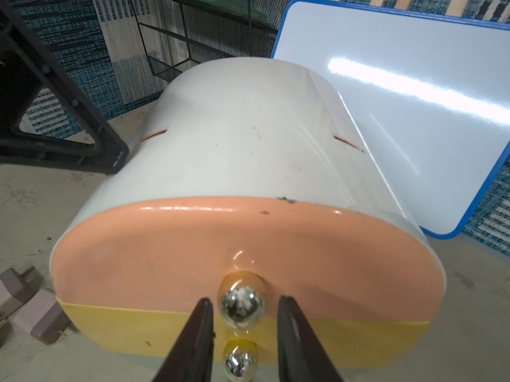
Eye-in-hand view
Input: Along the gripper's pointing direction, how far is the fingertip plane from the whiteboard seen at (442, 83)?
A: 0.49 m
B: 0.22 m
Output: B: 0.22 m
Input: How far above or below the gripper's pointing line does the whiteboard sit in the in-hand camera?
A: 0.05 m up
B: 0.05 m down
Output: A: 0.05 m up
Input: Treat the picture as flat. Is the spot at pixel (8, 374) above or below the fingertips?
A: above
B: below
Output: B: below
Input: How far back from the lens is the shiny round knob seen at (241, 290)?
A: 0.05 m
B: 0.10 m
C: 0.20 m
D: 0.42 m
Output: B: 0.10 m
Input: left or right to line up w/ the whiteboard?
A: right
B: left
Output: A: right
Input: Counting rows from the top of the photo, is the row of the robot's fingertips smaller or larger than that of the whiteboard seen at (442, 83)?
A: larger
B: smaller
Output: A: larger
